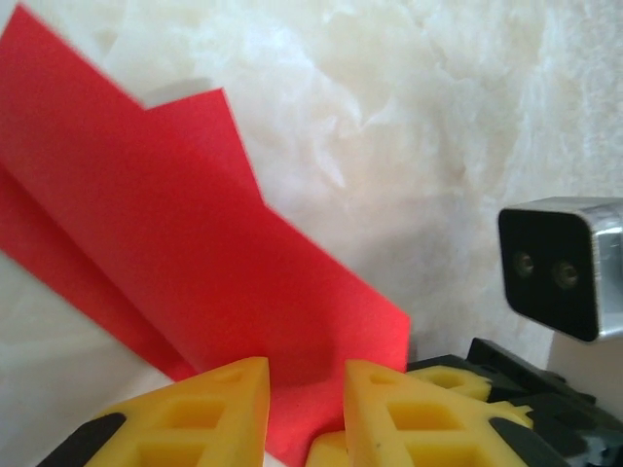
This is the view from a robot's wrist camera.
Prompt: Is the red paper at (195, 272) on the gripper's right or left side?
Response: left

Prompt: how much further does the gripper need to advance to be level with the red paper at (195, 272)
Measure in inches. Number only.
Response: 0.3

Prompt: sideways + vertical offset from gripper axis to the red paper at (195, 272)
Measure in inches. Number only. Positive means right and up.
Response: [-1.1, 1.0]

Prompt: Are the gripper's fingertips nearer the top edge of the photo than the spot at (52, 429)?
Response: yes

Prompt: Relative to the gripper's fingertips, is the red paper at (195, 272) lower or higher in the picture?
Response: higher

